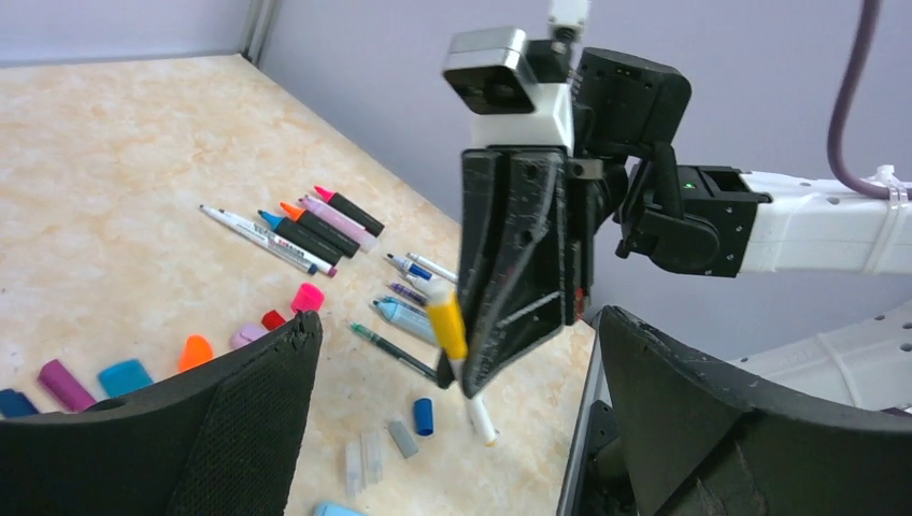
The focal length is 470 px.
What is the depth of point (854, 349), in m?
0.350
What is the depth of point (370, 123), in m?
0.766
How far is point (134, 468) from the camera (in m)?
0.062
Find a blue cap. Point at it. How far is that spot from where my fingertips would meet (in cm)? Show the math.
Where the fingertips would meet: at (463, 318), depth ≈ 14.9 cm
Blue cap: at (423, 403), depth ≈ 43.4 cm
Forward = object depth − fingertip depth = 43.4 − 14.9 = 28.5 cm
Right of the fingertips ≈ -3.8 cm
Down from the fingertips ≈ 11.7 cm
Total distance = √(forward² + right² + down²) = √(28.5² + (-3.8)² + 11.7²) = 31.0 cm
